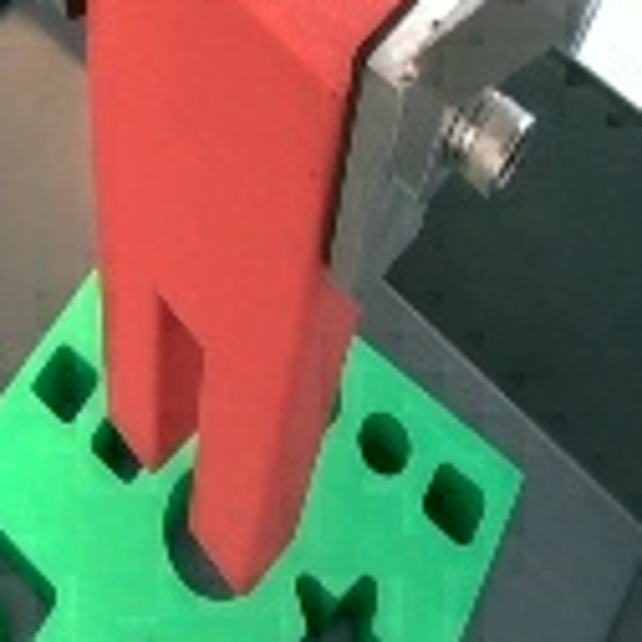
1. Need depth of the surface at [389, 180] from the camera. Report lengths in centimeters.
11.8
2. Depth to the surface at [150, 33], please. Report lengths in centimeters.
13.8
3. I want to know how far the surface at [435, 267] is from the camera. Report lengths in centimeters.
49.0
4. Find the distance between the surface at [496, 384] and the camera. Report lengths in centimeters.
50.0
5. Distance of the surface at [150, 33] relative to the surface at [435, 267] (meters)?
0.365
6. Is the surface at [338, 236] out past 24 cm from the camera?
No
